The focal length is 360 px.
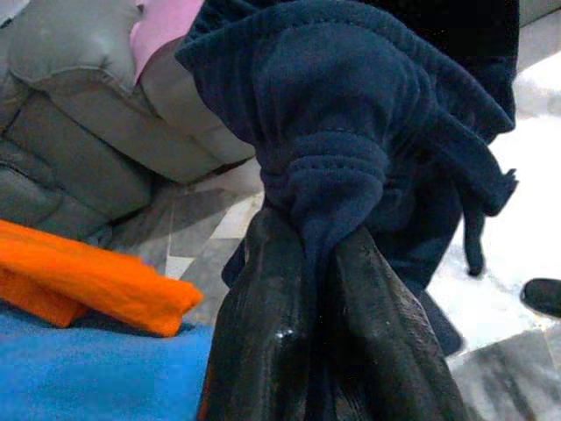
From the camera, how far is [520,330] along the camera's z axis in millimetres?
630

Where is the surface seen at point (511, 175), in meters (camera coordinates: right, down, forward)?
(0.086, -0.013, 0.131)

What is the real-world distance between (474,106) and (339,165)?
0.210 feet

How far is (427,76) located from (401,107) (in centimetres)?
1.1

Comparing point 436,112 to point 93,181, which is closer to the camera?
point 436,112

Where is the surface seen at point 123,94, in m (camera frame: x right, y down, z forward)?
(-0.349, -0.258, 0.771)

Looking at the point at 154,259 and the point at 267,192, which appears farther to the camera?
the point at 154,259

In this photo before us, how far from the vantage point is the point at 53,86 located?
737mm

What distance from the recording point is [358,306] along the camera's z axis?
6.0cm

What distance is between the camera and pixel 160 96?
77.1cm

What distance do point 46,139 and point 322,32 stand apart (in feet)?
3.181

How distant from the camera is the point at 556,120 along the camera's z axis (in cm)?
80.4

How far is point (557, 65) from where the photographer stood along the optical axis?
86.6cm

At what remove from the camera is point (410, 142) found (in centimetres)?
10.8

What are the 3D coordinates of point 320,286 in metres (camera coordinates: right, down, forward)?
(0.008, 0.015, 0.072)

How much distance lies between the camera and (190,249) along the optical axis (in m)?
1.001

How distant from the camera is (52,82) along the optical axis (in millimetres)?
727

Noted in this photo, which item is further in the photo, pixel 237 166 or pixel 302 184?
pixel 237 166

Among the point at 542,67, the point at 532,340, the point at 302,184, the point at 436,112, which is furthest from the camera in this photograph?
the point at 542,67

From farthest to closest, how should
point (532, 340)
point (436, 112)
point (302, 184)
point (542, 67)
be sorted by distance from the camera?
point (542, 67) > point (532, 340) > point (436, 112) > point (302, 184)

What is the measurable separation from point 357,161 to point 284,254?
26 mm

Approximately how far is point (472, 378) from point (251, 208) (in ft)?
2.091

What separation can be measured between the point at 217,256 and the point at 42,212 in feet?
1.607
